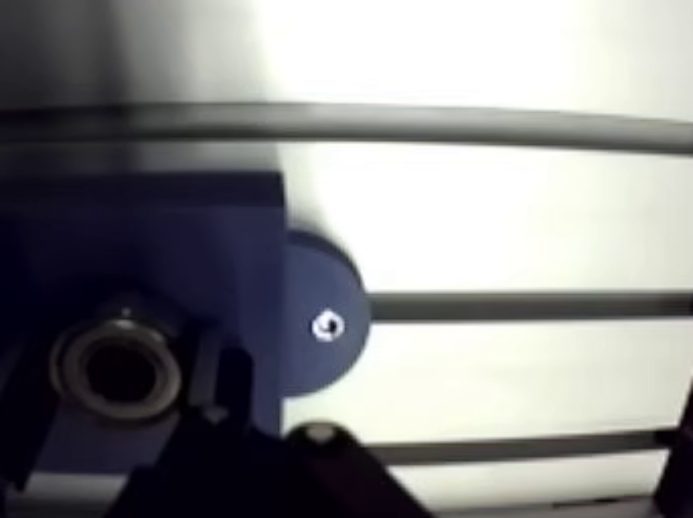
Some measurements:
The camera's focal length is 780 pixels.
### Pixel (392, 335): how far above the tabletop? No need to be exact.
Approximately 0 in

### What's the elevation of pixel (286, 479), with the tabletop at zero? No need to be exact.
Approximately 3 in

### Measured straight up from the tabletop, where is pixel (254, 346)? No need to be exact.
Approximately 1 in

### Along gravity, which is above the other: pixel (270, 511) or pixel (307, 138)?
Pixel (270, 511)

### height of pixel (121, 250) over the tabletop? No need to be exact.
Approximately 1 in

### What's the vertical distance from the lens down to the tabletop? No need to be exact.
Approximately 7 in

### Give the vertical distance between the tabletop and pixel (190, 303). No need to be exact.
Approximately 1 in

